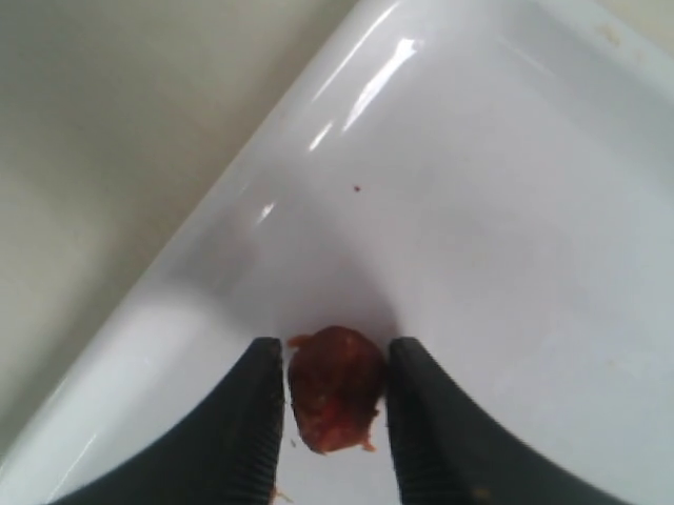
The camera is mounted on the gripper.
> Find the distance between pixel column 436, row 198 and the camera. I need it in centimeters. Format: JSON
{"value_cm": 13}
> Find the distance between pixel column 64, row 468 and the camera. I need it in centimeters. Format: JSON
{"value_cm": 16}
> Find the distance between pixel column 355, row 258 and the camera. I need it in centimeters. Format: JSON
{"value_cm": 13}
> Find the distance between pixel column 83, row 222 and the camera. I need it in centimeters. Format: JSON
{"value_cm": 16}
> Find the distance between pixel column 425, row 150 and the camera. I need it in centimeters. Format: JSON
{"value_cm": 13}
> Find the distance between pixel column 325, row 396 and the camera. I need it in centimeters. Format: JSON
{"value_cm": 11}
